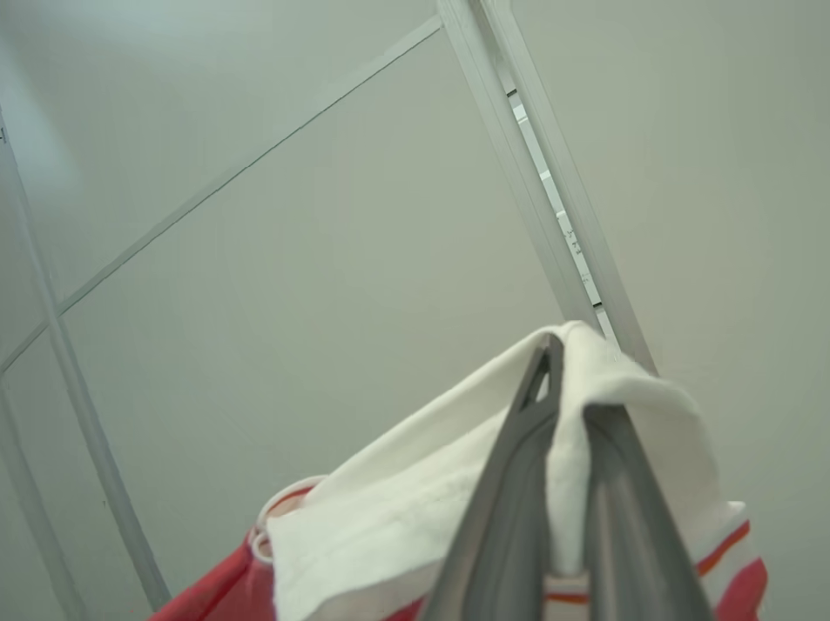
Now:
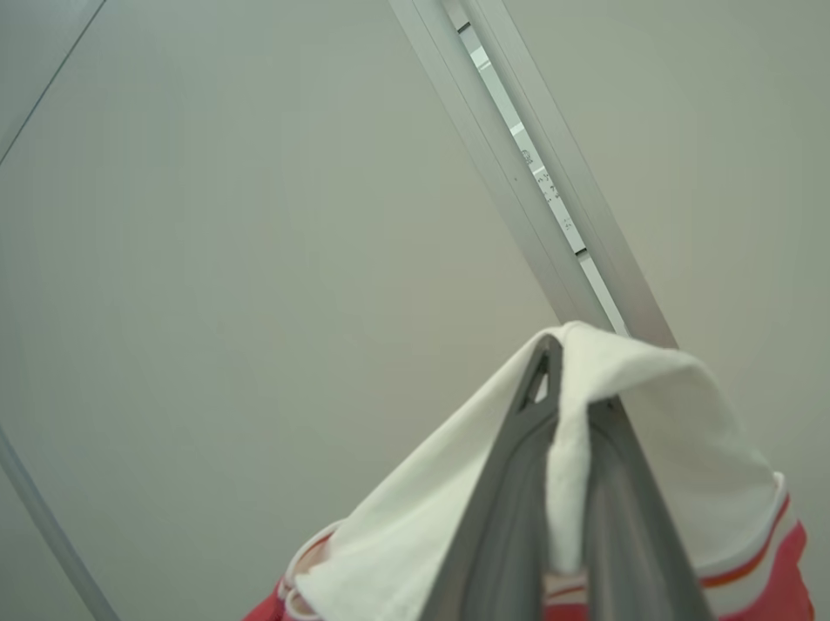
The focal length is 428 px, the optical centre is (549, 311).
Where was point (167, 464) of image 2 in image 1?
[261, 491]
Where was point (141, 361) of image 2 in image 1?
[258, 406]
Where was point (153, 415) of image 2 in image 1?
[258, 450]
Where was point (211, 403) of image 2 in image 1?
[312, 446]
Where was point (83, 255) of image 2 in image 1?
[224, 318]
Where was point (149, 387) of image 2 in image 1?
[260, 427]
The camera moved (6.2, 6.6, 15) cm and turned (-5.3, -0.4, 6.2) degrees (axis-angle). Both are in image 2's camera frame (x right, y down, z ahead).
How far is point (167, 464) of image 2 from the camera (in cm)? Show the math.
In image 1: (261, 491)
Lens distortion: too large to triangulate
Estimated depth ≈ 48.3 cm
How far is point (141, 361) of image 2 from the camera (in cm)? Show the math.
In image 1: (258, 406)
Lens distortion: too large to triangulate
Estimated depth ≈ 46.2 cm
